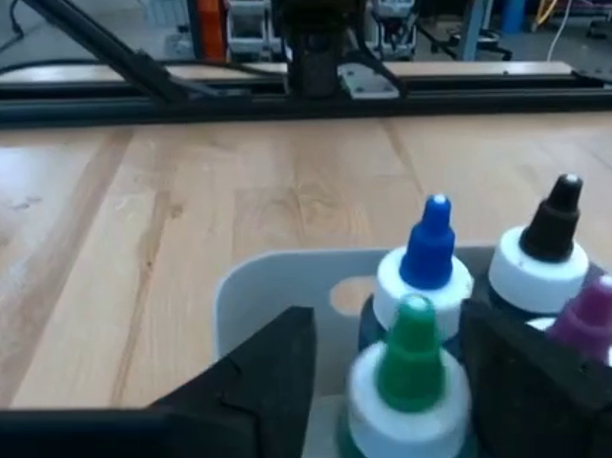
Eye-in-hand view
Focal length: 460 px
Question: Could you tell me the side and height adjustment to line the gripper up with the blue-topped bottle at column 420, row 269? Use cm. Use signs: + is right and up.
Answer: [+0.9, +0.6]

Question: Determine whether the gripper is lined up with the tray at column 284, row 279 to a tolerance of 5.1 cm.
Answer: yep

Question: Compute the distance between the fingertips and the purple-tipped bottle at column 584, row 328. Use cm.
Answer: 4.3

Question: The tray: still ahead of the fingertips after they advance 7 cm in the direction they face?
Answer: nope

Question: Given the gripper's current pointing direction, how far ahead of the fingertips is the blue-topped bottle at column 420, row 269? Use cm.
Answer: 1.4

